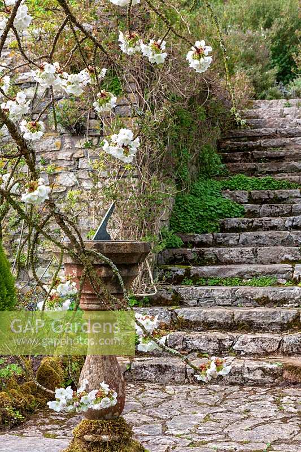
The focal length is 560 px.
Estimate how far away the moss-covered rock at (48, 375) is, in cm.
416.0
